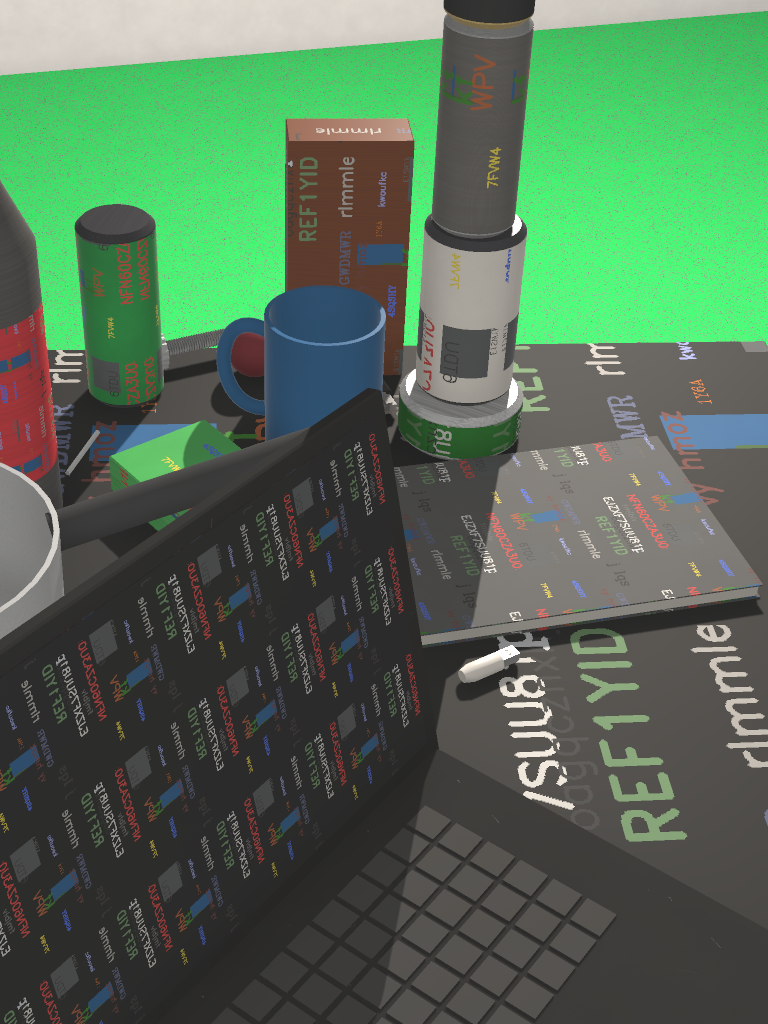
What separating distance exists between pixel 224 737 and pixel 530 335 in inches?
94.79

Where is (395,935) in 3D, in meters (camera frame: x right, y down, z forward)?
(0.005, 0.197, 0.725)

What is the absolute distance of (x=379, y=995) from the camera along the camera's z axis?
2.287 ft

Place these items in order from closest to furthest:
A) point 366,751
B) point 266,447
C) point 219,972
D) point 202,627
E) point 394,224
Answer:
1. point 202,627
2. point 219,972
3. point 366,751
4. point 266,447
5. point 394,224

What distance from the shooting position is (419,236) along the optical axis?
10.959 ft

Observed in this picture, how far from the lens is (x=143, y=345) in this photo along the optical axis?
3.498 feet

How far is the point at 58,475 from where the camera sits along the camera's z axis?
98.0 centimetres

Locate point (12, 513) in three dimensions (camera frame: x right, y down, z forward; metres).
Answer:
(-0.210, 0.001, 0.884)

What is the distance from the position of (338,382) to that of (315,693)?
0.306m

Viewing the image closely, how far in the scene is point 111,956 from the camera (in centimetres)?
64.9

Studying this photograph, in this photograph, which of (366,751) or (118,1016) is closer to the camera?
(118,1016)

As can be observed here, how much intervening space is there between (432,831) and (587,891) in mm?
81

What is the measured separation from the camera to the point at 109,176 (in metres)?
3.518

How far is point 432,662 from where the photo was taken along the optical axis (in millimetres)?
895

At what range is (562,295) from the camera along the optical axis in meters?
3.156

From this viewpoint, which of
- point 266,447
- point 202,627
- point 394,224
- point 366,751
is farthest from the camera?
point 394,224

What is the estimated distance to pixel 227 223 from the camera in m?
3.354

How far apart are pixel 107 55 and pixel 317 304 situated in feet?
10.635

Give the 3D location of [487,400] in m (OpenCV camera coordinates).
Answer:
(0.069, -0.075, 1.045)

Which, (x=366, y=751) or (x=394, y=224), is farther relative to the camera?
(x=394, y=224)

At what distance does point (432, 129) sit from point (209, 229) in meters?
0.757

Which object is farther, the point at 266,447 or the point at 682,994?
the point at 266,447

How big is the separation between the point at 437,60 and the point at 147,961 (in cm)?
378.1
